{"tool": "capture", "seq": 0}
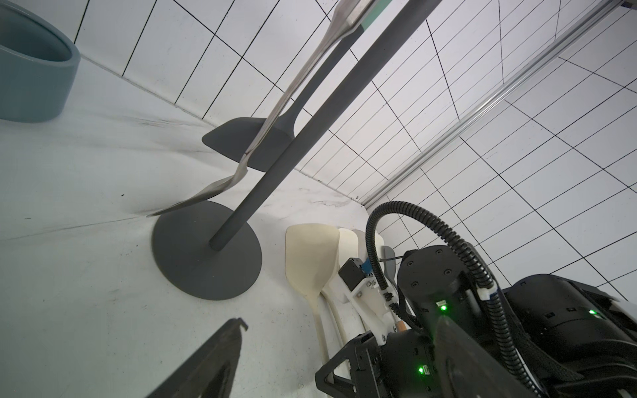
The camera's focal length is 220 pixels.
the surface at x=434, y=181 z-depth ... 81 cm
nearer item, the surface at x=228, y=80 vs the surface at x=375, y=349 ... the surface at x=375, y=349
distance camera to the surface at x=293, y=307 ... 33 cm
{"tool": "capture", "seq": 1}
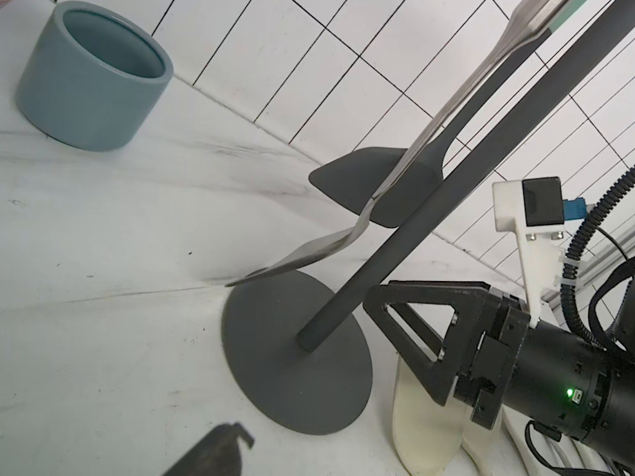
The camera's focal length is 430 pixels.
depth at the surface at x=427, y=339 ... 31 cm
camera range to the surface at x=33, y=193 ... 31 cm
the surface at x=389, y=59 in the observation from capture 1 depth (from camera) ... 53 cm
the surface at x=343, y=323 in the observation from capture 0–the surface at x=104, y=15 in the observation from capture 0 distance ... 57 cm
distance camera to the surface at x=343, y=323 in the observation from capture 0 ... 40 cm
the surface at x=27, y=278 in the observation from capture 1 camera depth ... 28 cm
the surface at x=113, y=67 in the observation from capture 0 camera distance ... 36 cm
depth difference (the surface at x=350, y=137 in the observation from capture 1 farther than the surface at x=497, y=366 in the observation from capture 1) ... 37 cm
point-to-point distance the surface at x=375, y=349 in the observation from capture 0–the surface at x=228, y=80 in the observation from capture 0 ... 49 cm
